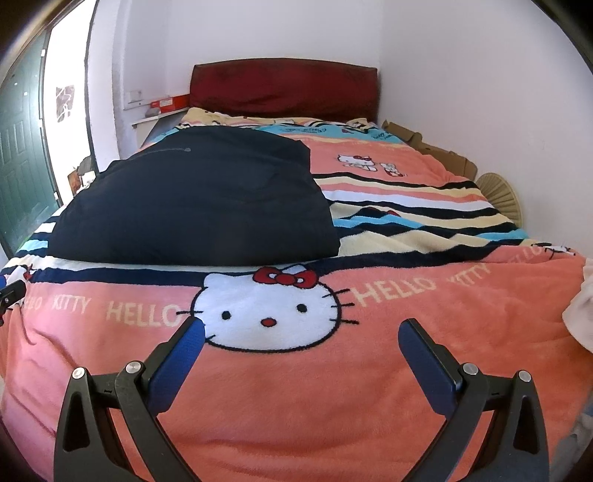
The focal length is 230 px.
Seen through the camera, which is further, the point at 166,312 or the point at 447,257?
the point at 447,257

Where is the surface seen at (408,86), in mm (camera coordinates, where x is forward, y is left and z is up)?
(995, -636, 1006)

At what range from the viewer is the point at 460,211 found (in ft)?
1.617

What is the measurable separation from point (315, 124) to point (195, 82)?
1020mm

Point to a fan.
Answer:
(499, 192)

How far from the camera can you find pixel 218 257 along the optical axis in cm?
26.5

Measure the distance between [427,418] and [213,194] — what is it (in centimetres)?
32.7

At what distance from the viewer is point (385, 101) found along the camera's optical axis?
1.347 m

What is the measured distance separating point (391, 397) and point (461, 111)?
41.30 inches

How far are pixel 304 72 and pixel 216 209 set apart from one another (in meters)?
1.637

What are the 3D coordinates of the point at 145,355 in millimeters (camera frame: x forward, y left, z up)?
(164, 150, -97)

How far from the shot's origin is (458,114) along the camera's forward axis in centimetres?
67.0

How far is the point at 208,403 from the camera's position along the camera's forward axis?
5.58 inches

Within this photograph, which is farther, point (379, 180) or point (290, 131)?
point (290, 131)

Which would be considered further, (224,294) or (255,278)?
(255,278)

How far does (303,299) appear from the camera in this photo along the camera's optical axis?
0.232 meters

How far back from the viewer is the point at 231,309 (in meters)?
0.217

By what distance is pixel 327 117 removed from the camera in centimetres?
148.6
